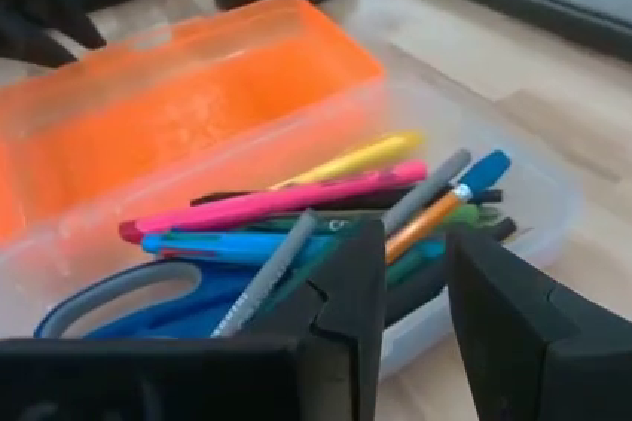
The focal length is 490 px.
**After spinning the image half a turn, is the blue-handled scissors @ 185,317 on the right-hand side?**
Yes

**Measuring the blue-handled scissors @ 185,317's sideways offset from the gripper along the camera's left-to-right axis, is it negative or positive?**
Negative

